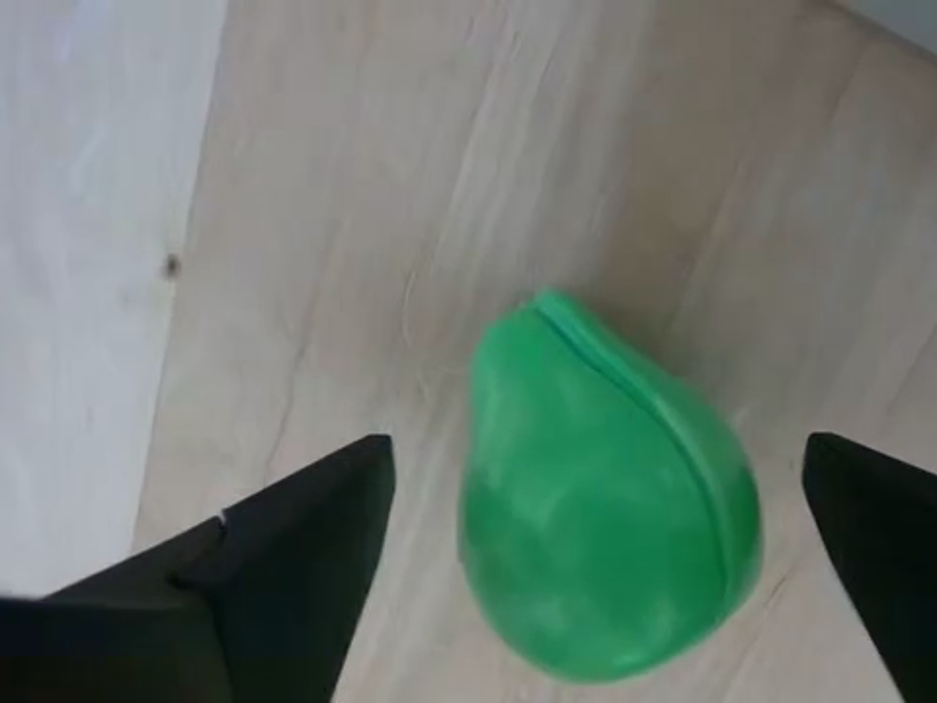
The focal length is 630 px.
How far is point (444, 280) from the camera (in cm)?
12.1
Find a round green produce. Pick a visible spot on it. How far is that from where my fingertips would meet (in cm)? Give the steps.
Where the fingertips would meet: at (606, 468), depth ≈ 11.0 cm
Round green produce: at (613, 518), depth ≈ 8.8 cm
Ahead = object depth − fingertip depth = 8.8 − 11.0 = -2.2 cm
Right of the fingertips ≈ -0.1 cm
Down from the fingertips ≈ 0.3 cm
Total distance = √(ahead² + right² + down²) = √((-2.2)² + (-0.1)² + 0.3²) = 2.2 cm
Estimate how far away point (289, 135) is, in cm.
11.5
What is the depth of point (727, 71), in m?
0.107
